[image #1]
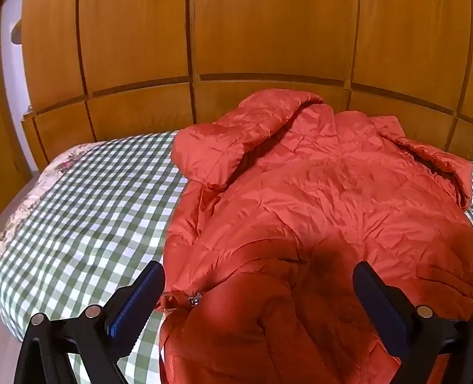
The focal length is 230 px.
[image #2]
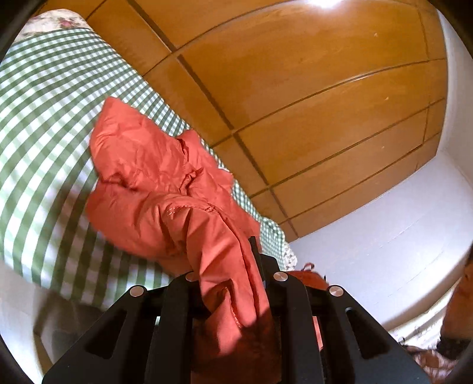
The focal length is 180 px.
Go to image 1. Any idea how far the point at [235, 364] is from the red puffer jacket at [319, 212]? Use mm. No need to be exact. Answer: I get 190mm.
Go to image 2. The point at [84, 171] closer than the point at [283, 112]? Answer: yes
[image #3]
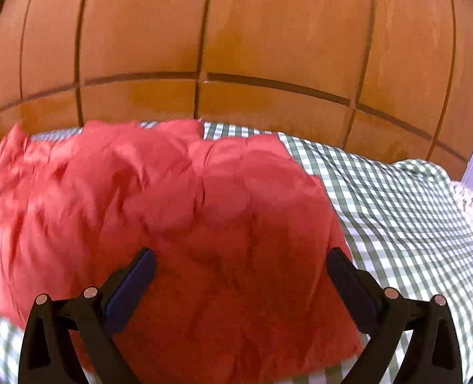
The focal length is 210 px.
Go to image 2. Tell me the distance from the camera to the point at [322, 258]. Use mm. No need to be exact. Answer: It's roughly 1301mm from the lens.
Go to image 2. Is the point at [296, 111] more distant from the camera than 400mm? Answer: yes
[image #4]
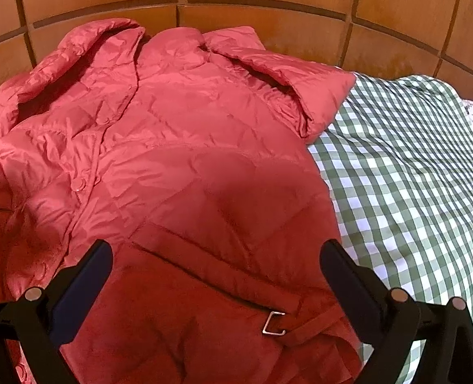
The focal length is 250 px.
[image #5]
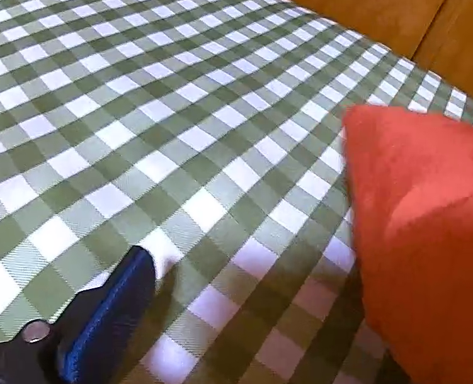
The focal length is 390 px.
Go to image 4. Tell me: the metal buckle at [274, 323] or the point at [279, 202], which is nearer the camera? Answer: That's the metal buckle at [274, 323].
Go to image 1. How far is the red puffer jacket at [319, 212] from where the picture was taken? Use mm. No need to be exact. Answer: 245mm.
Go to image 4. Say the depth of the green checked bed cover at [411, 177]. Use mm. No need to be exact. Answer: The green checked bed cover at [411, 177] sits about 304mm away.
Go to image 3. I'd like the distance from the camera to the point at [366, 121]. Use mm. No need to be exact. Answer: The depth is 452mm.
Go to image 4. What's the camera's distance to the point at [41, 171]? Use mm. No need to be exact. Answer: It's 199mm away.
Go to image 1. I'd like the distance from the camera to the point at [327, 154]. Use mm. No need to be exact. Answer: Maybe 394mm.
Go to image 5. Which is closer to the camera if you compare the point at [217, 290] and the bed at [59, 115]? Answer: The point at [217, 290], I think.
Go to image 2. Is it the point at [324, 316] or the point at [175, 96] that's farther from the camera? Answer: I'd go with the point at [175, 96].
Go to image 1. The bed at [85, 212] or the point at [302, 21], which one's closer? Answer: The closer one is the bed at [85, 212].
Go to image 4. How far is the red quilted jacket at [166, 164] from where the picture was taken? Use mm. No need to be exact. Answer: The red quilted jacket at [166, 164] sits about 218mm away.
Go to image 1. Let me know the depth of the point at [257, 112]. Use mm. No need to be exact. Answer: The depth is 407mm.
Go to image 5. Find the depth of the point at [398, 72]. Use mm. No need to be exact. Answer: It's roughly 309mm from the lens.
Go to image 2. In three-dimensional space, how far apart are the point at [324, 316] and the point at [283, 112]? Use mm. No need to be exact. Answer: 734mm
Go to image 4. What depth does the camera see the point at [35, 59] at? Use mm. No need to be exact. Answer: Approximately 416mm.
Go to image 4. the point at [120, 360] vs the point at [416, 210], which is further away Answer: That would be the point at [416, 210].
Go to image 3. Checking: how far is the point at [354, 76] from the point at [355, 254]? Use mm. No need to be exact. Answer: Around 429mm, point to point.
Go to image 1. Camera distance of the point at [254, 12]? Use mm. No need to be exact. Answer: Its depth is about 419mm.
